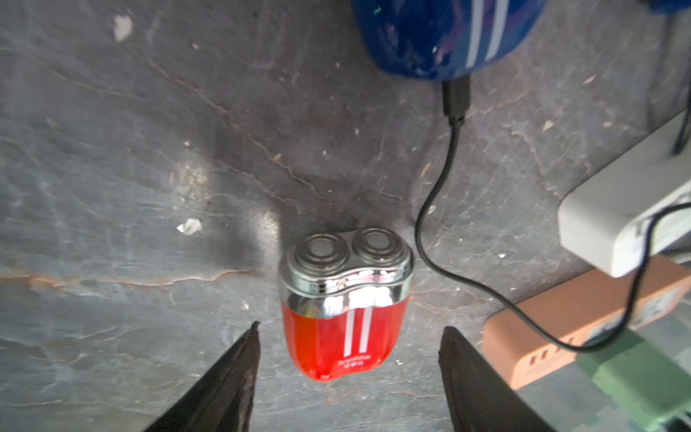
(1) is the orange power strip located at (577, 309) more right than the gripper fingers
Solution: Yep
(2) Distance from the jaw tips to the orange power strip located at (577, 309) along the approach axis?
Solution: 64 mm
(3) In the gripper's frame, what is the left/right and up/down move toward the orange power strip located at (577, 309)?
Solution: Right: 167 mm and down: 52 mm
